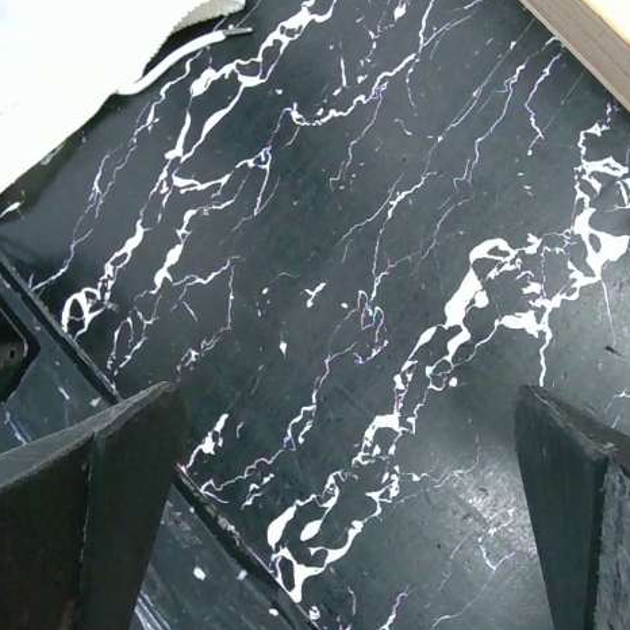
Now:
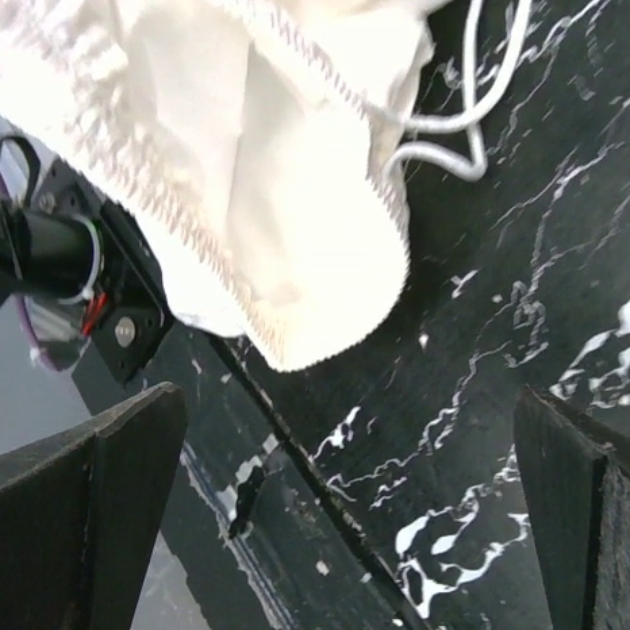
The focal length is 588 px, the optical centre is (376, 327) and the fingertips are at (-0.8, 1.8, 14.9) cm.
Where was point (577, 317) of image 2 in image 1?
[411, 315]
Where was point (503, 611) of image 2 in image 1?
[366, 582]
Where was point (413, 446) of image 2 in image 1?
[278, 444]
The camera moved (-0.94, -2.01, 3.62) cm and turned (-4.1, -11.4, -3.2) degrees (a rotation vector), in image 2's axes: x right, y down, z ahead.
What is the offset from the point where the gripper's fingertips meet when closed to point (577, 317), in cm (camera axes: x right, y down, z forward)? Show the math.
In image 1: (411, 315)
Lens distortion: small
Without the rotation = (411, 315) rotated by (4.1, 11.4, 3.2) degrees = (534, 277)
Shift in x = 534 - 577 = -43 px
Pixels from centre = 534 - 376 = 158 px
Depth = (focal length * move right - pixels from centre * move ahead) / shift = (588 * (-0.94) - 158 * 3.62) / (-43) = (-552.72 - 571.96) / (-43) = -1124.68 / (-43) = 26.2 cm
Right of the camera = (x - centre x) * depth / focal length = (577 - 376) * 26.2 / 588 = 9.0 cm
Down from the camera = (y - centre y) * depth / focal length = (317 - 327) * 26.2 / 588 = -0.4 cm
From the fingertips = (right, down, depth) - fingertips = (9.0, -0.4, 26.2) - (-0.8, 1.8, 14.9) = (9.8, -2.2, 11.3) cm
Between the fingers? no
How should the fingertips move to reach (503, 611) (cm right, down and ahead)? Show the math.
In image 1: (366, 582)
Lens distortion: small
Without the rotation = (366, 582) rotated by (4.1, 11.4, 3.2) degrees = (470, 539)
Shift in y = 539 - 611 = -72 px
Pixels from centre = 539 - 327 = 212 px
Depth = (focal length * move down - pixels from centre * move ahead) / shift = (588 * (-2.01) - 212 * 3.62) / (-72) = (-1181.88 - 767.44) / (-72) = -1949.32 / (-72) = 27.1 cm
Right of the camera = (x - centre x) * depth / focal length = (503 - 376) * 27.1 / 588 = 5.9 cm
Down from the camera = (y - centre y) * depth / focal length = (611 - 327) * 27.1 / 588 = 13.1 cm
From the fingertips = (right, down, depth) - fingertips = (5.9, 13.1, 27.1) - (-0.8, 1.8, 14.9) = (6.7, 11.3, 12.2) cm
Between the fingers? no
